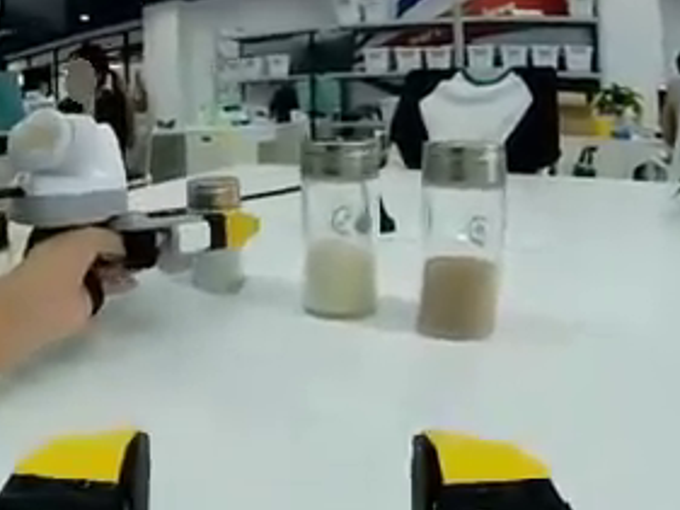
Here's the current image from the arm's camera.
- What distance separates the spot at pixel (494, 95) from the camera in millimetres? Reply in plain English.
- Roughly 1183 millimeters.
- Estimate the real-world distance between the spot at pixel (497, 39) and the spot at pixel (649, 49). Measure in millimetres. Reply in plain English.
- Looks like 1575 millimeters.
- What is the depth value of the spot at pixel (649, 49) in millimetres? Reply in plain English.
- Approximately 3954 millimeters.
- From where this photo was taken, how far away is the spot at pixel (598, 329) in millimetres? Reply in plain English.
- Somewhere near 325 millimeters.
